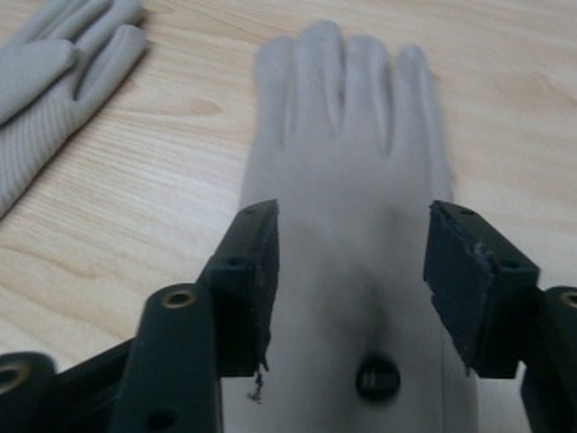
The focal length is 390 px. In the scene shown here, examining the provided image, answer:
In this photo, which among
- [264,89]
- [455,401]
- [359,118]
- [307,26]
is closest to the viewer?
[455,401]

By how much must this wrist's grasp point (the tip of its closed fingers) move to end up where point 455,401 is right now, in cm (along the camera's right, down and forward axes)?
(3.0, 4.3, -0.7)

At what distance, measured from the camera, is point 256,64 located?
207 millimetres

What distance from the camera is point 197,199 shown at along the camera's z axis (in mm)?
171

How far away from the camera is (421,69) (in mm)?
190

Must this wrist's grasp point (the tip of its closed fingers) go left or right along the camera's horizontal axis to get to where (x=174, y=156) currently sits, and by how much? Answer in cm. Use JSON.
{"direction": "left", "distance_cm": 6.9}

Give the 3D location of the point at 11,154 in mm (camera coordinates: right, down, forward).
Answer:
(-124, -28, 183)

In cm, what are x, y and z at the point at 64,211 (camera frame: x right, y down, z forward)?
(-9.7, -0.2, 17.5)

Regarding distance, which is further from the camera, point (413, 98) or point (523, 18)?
point (523, 18)

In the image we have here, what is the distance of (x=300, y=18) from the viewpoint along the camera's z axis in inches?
8.88

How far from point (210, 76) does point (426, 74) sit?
111 mm

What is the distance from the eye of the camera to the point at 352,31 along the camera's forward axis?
21.6 cm

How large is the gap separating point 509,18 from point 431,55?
2.18 inches

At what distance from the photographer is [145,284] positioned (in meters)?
0.154

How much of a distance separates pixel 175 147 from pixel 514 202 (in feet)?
0.496

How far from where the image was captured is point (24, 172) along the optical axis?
0.182 metres

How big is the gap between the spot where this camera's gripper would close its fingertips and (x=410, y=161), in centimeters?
6.8

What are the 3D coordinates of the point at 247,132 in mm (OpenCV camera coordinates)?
(-19, -40, 187)

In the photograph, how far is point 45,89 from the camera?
189 mm

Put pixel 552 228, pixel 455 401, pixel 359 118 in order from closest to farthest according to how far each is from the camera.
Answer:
pixel 455 401, pixel 552 228, pixel 359 118

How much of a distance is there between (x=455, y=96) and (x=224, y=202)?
122 mm

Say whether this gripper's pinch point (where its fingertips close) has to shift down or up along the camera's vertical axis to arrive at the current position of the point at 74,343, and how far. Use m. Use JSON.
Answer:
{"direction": "down", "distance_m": 0.037}

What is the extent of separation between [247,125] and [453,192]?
99 mm

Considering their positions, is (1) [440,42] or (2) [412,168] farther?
(1) [440,42]

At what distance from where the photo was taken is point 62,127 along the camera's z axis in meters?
0.188

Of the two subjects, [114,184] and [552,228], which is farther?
[114,184]

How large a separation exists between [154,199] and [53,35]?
0.355ft
